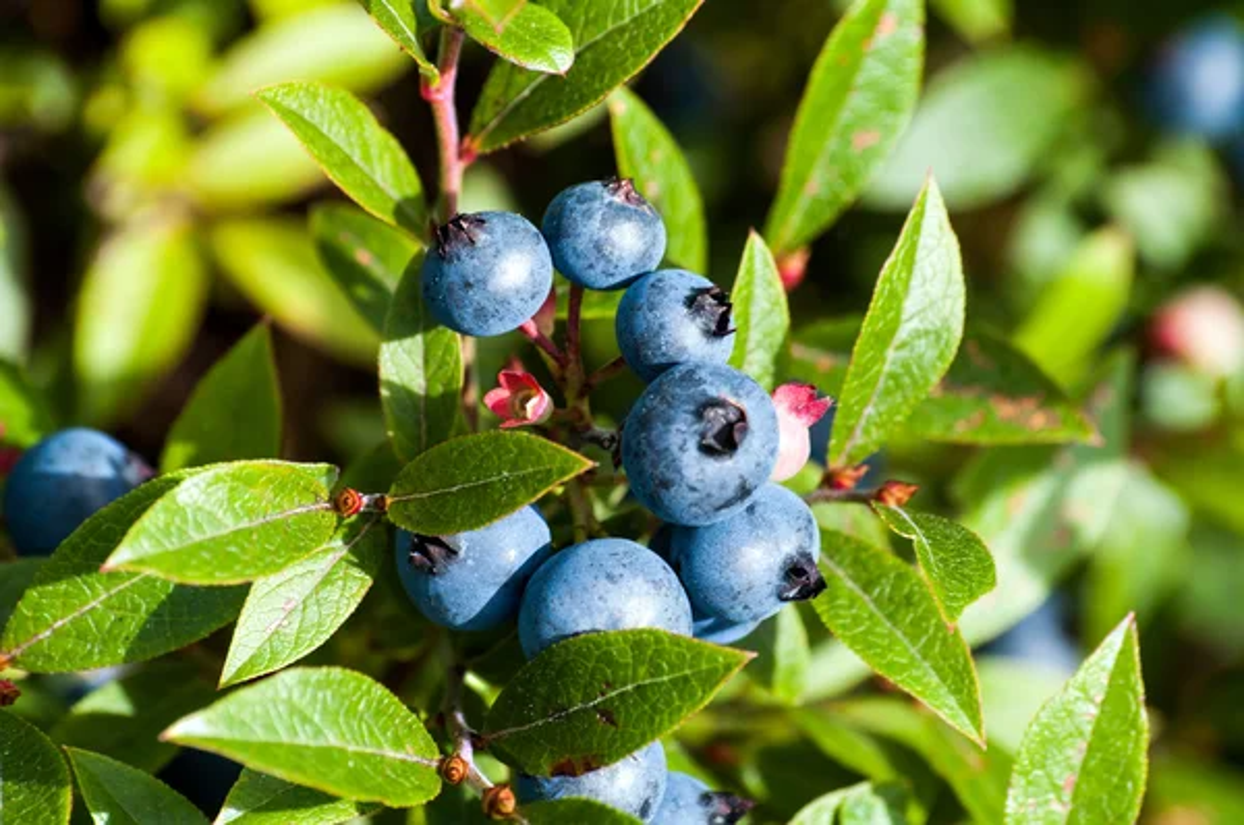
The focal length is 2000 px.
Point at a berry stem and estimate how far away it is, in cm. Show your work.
Location: (446, 123)
Edges: (446, 25), (448, 218)
Span in pixels = sqrt((448 - 446)^2 + (218 - 25)^2) = 193 px
Real span: about 1.2 cm
Depth = focal length * real span / span in pixels = 2000 * 1.2 / 193 = 12.4 cm
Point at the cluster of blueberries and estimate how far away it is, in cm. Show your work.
Location: (660, 461)
Edges: (579, 187), (679, 821)
Span in pixels = sqrt((679 - 579)^2 + (821 - 187)^2) = 642 px
Real span: about 3.6 cm
Depth = focal length * real span / span in pixels = 2000 * 3.6 / 642 = 11.2 cm
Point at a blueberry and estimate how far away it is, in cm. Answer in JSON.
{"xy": [600, 593], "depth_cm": 10.9}
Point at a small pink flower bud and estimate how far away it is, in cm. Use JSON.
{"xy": [795, 425], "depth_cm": 12.0}
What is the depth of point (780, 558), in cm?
11.3
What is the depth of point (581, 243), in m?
0.11
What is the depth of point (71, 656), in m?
0.11
